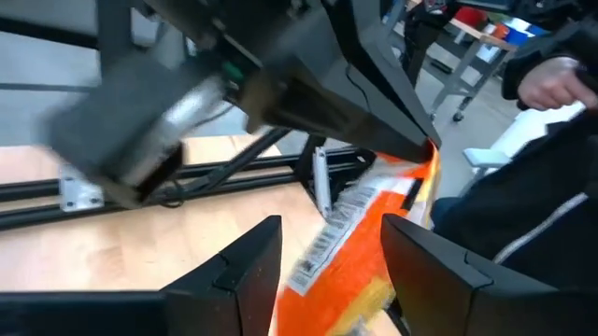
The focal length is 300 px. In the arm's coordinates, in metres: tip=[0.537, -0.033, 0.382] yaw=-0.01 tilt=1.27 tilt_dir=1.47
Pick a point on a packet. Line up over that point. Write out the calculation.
Packet: pixel (359, 247)
Spot straight below the gripper: (314, 250)
Offset right in the picture ~ 0.014 m
Offset up in the picture ~ -0.003 m
Picture right, in the arm's axes = (cos(yaw), sin(yaw)) = (cos(-0.01), sin(-0.01)) = (1.000, -0.010)
Picture up, in the arm's axes = (-sin(yaw), cos(yaw)) = (0.010, 1.000)
Move = offset right * picture right + offset up * picture up = 0.014 * (1.000, -0.010) + (-0.003) * (0.010, 1.000) = (0.014, -0.003) m
Goal = tip + move = (0.537, -0.033) + (0.014, -0.003) = (0.551, -0.036) m
Length of the move = sqrt(0.014**2 + (-0.003)**2) = 0.014 m
Lined up before moving (within 0.02 m)? 0.014 < 0.02, so yes
